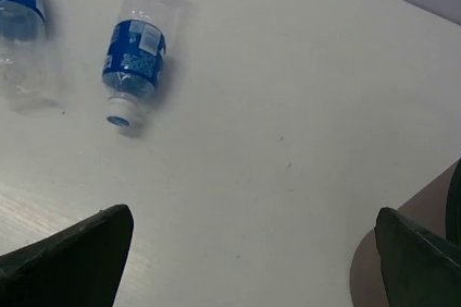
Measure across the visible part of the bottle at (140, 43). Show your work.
True size ~ 6.0 cm
Edge pixels: (112, 36), (165, 50)
Size in pixels = sqrt((165 - 112)**2 + (50 - 36)**2) = 55 px
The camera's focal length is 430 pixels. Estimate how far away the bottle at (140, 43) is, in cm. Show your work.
Distance = focal length * true size / size in pixels = 430 * 6.0 / 55 = 46.9 cm
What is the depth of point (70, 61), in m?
0.519
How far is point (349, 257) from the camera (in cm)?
48.2
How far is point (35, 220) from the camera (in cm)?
44.7
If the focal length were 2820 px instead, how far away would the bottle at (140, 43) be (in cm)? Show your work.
Distance = focal length * true size / size in pixels = 2820 * 6.0 / 55 = 307.6 cm
